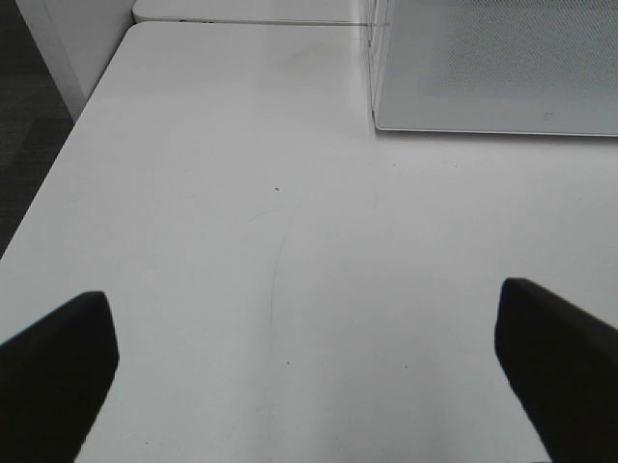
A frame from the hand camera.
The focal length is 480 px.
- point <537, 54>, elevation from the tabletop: 0.108 m
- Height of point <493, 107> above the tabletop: 0.046 m
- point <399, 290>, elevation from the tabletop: 0.000 m
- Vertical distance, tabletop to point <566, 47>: 0.115 m
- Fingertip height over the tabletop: 0.243 m
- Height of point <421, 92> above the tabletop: 0.064 m
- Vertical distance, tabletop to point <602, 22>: 0.140 m
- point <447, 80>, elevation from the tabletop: 0.078 m
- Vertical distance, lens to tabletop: 0.355 m
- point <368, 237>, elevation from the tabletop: 0.000 m
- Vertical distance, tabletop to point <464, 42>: 0.120 m
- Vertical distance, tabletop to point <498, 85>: 0.072 m
